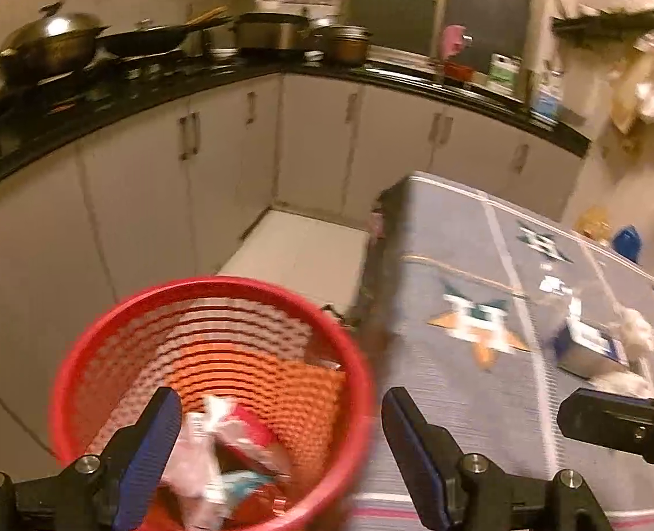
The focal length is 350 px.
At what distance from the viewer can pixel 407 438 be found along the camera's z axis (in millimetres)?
88

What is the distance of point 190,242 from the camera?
1.086m

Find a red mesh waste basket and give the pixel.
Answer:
(343, 355)

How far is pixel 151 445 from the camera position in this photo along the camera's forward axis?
7.8 cm

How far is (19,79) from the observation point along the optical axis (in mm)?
524

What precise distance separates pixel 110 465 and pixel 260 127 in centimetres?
148.1

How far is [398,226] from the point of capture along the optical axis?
45.1cm

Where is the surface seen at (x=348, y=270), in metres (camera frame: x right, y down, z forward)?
(0.092, 0.022, 1.532)

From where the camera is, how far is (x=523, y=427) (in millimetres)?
213

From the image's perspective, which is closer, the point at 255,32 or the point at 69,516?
the point at 69,516

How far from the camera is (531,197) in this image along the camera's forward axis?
145.4 centimetres

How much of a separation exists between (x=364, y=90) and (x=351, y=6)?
31.84 inches

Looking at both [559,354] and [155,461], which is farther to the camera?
[559,354]

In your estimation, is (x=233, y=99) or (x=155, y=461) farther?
(x=233, y=99)

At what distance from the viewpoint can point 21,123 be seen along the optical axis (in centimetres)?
48.1

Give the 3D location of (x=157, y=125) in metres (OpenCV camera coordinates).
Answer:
(-0.405, -0.359, 0.752)

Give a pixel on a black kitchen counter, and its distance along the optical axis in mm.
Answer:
(68, 120), 483 mm

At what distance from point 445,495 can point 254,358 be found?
0.238 meters

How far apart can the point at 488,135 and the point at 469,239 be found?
122.0 centimetres
